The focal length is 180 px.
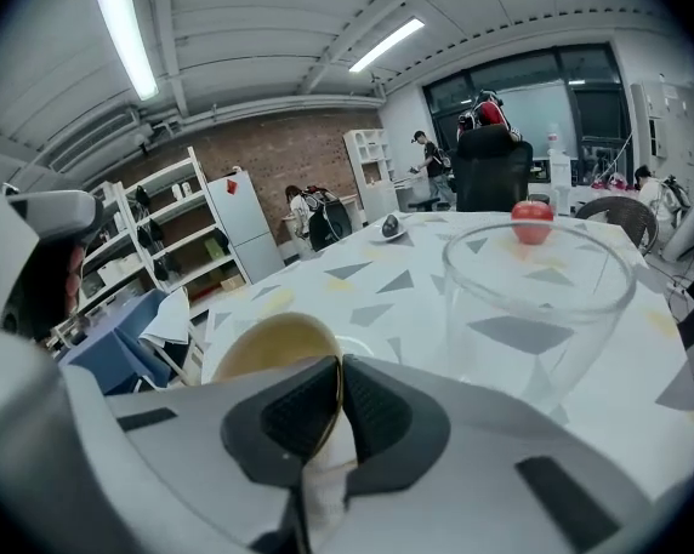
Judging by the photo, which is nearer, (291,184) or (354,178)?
(291,184)

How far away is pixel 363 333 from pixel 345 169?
3728 millimetres

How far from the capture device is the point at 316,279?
0.381 metres

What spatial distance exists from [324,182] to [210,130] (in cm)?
207.6

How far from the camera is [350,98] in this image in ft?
8.153

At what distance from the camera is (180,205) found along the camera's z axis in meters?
1.554

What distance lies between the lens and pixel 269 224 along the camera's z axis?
2.766 meters

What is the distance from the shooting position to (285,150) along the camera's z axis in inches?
101.02

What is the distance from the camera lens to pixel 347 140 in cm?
299.3

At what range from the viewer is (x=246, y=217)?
204.9cm

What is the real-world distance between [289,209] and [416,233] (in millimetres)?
2871

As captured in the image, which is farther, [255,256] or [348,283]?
[255,256]

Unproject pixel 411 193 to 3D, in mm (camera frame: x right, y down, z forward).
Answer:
(1369, -1739, 3527)

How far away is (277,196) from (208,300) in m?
1.884

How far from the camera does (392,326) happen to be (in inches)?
8.28

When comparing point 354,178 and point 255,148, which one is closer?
point 255,148

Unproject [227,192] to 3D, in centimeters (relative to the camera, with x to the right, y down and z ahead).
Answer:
(-143.2, -101.1, 183.3)

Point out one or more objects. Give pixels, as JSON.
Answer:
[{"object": "bowl", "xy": [266, 350]}]
